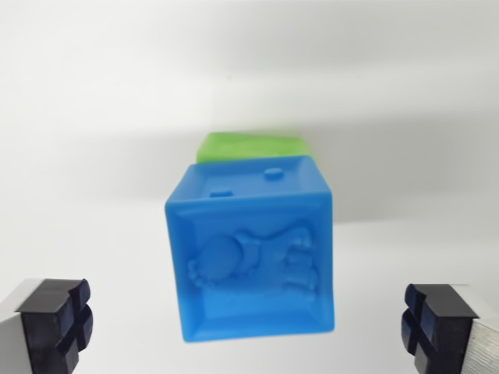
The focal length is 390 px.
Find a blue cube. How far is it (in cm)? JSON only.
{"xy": [250, 221], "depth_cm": 12.9}
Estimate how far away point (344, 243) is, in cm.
24.3
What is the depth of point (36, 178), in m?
0.233
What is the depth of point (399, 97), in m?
0.217
